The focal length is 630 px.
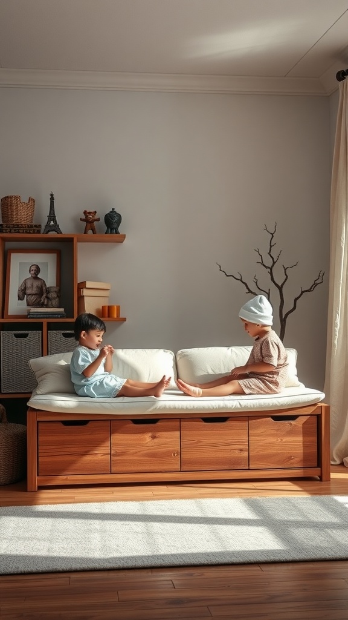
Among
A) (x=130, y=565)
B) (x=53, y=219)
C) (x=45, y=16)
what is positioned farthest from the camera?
(x=53, y=219)

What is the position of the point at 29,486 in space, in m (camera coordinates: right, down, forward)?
(-0.74, 0.91, 3.24)

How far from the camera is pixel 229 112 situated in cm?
454

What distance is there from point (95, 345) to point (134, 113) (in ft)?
6.00

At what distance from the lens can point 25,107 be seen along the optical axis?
4.34 metres

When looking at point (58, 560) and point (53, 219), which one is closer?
point (58, 560)

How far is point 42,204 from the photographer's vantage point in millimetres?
4352

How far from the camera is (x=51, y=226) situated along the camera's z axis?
418cm

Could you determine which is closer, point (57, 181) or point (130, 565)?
point (130, 565)

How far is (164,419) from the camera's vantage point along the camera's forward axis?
11.1 feet

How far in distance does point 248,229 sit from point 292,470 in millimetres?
1833

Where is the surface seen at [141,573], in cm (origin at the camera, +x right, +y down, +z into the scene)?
(-11, 92, 220)

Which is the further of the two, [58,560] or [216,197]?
[216,197]

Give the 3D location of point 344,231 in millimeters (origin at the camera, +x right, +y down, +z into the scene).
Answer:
(1077, -495, 3982)

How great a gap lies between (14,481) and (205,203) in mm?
2296

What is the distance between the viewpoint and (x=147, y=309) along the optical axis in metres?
4.44

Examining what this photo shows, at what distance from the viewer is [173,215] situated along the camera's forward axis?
14.7ft

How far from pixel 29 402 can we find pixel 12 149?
6.31 ft

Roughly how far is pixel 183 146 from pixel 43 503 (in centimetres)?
265

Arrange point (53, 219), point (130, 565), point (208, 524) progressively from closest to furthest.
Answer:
1. point (130, 565)
2. point (208, 524)
3. point (53, 219)

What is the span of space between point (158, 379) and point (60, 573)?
1640 mm

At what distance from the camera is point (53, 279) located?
4309 mm

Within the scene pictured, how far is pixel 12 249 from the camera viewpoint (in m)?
4.31
